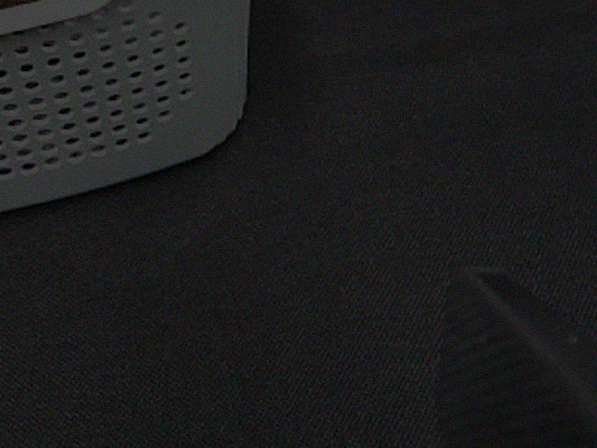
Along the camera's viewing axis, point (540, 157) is 460 mm out.
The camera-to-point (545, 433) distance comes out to 98 mm.
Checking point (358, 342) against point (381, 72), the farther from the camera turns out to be point (381, 72).
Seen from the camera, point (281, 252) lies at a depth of 426 mm.
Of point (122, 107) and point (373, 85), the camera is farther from point (373, 85).
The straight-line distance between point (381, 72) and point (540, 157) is 87 mm.
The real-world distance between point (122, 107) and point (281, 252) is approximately 96 mm.
